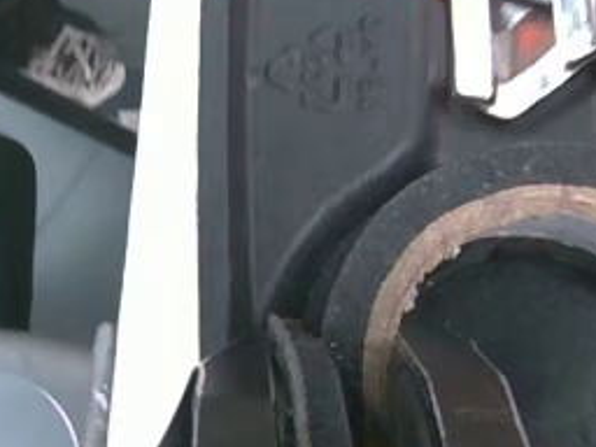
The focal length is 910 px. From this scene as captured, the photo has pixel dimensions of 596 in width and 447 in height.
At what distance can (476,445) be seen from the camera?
0.232 feet

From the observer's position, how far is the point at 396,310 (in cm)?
9.4

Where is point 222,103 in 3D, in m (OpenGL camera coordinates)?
(-0.009, 0.015, -0.112)

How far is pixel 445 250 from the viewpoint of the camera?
0.331ft

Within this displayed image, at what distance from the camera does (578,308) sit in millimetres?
103

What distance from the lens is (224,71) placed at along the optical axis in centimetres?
11.3

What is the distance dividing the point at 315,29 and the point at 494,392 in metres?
0.06

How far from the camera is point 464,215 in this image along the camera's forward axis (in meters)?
0.10

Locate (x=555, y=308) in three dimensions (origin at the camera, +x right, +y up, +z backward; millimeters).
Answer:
(29, -10, -104)

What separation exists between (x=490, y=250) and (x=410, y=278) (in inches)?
0.56

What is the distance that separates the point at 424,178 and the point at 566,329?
0.076ft

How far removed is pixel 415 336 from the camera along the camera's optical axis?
8.8cm

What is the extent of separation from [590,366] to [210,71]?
5.7 centimetres

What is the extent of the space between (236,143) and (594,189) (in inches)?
1.66

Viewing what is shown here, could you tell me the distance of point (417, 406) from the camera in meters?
0.08

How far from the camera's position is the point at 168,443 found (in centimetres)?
7.5

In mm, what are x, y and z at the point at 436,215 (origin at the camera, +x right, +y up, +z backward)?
(15, 1, -99)
